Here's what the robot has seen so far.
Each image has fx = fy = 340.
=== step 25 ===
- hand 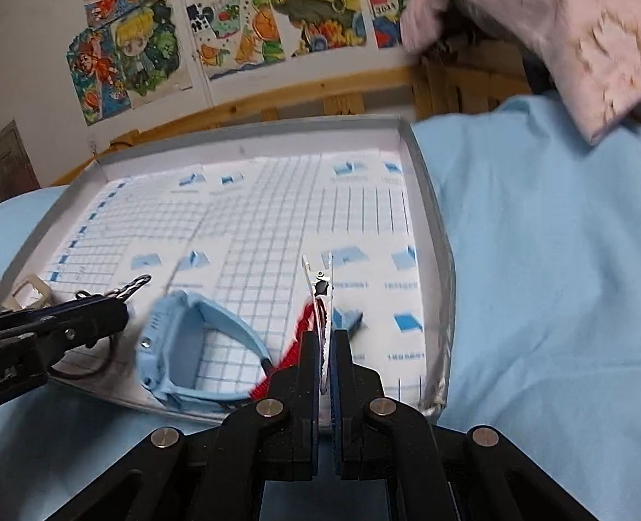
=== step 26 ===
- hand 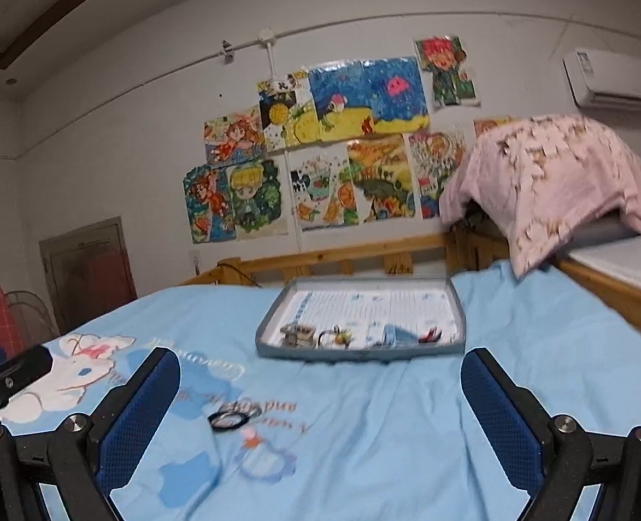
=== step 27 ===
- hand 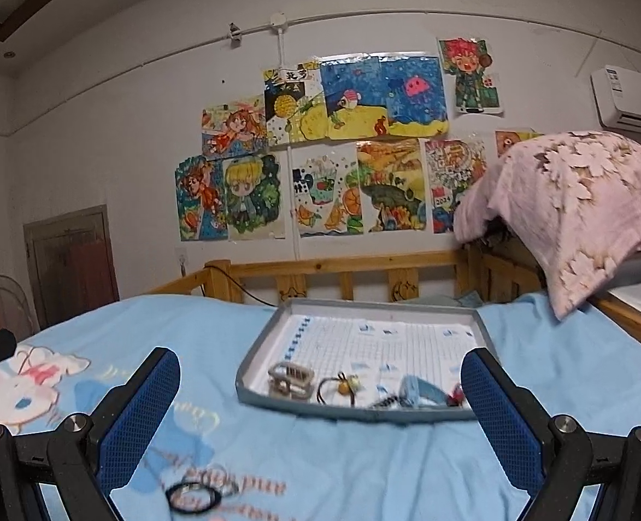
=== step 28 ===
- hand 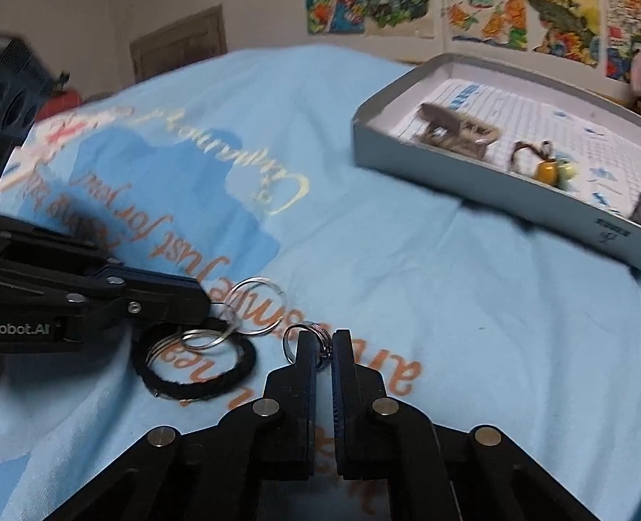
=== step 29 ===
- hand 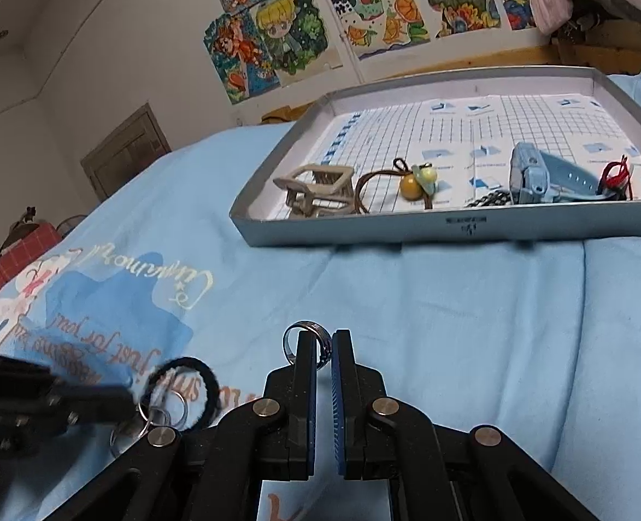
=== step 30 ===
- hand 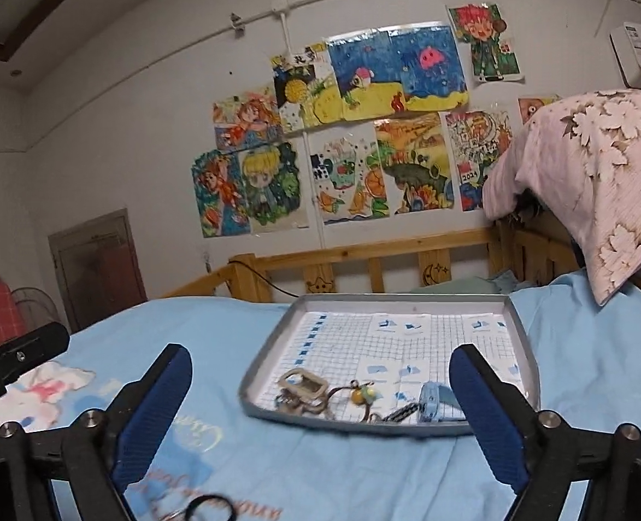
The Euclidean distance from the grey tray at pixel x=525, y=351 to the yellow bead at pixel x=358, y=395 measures 22.3 cm.
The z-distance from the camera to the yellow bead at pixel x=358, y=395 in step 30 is 37.5 cm.
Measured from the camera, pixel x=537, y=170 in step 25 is 19.4 cm away.
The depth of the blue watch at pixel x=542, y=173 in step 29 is 15.3 cm.
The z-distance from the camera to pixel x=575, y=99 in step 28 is 27.8 cm.
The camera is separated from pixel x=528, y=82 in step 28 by 30.5 cm.
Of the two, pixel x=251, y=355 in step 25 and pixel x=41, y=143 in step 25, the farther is pixel x=41, y=143 in step 25.
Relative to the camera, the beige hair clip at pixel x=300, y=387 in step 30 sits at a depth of 38.6 cm.
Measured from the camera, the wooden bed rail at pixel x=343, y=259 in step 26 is 146.1 cm away.
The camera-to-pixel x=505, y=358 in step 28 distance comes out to 11.3 cm.
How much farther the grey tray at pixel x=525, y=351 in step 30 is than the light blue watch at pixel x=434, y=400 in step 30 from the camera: 5.2 cm.
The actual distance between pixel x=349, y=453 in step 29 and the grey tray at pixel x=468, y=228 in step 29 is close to 15.0 cm.
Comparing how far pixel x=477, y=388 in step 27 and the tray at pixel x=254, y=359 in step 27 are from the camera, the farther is the tray at pixel x=254, y=359 in step 27.
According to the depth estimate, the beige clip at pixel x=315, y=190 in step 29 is 24.1 cm from the camera.
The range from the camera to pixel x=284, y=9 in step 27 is 122.2 cm.
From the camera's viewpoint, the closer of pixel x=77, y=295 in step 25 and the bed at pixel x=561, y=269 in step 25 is the bed at pixel x=561, y=269 in step 25.
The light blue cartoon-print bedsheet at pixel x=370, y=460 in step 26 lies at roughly 27.8 cm from the camera.
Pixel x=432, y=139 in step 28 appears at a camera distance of 21.9 cm.
